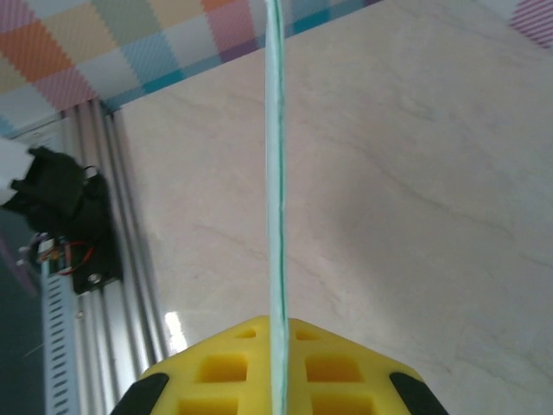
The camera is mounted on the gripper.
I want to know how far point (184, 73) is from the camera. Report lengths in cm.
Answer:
71.9 centimetres
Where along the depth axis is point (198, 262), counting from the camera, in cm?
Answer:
46.1 centimetres
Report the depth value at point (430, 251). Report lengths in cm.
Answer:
41.7 centimetres
